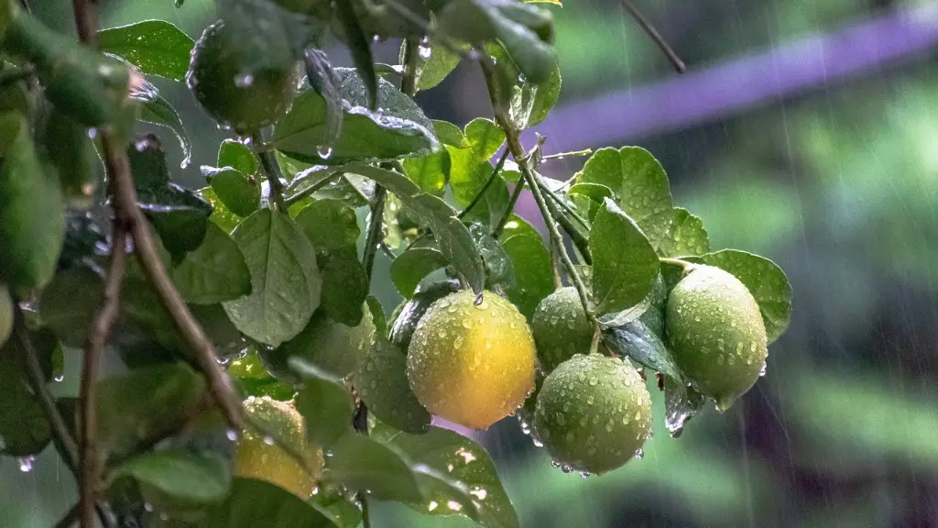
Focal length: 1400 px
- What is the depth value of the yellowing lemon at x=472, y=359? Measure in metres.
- From where the picture was taken, the yellowing lemon at x=472, y=359 is about 0.603 metres away.
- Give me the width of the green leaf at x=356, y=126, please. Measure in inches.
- The true width of the green leaf at x=356, y=126 is 1.5 inches.
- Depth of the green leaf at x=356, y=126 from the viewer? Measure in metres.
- The distance from the camera to the green leaf at x=356, y=126 is 0.552 metres.
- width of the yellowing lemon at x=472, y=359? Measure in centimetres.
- In reality, the yellowing lemon at x=472, y=359 is 5.6 centimetres wide.
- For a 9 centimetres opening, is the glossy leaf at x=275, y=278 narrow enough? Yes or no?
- Yes.
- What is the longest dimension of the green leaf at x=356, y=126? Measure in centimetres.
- Physically, the green leaf at x=356, y=126 is about 6.5 centimetres in length.
